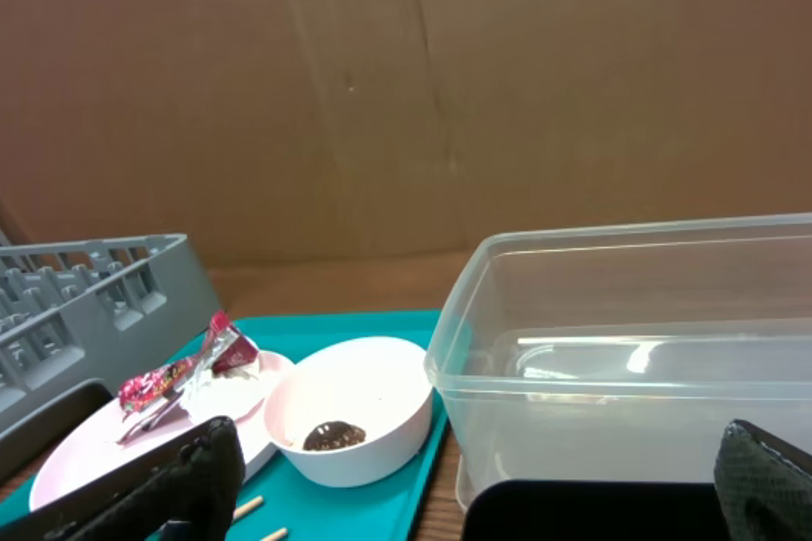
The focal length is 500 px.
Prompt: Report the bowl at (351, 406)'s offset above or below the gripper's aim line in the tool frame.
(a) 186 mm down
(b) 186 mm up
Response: (a) 186 mm down

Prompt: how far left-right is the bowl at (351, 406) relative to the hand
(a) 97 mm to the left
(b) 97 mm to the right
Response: (a) 97 mm to the left

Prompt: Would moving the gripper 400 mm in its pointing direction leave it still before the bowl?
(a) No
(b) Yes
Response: (a) No

